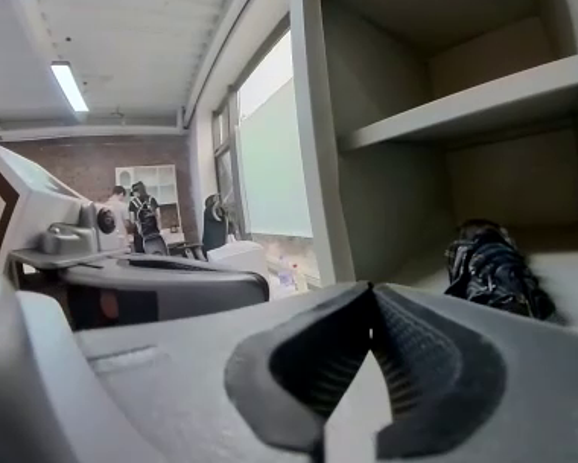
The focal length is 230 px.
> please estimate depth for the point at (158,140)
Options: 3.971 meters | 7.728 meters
3.971 meters
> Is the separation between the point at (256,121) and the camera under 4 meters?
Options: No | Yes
Yes
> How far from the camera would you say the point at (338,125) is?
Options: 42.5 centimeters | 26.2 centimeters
26.2 centimeters
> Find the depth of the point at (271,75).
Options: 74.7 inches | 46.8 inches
74.7 inches
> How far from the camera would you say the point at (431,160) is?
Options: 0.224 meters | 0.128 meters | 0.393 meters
0.393 meters
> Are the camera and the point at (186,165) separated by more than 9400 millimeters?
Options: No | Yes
No
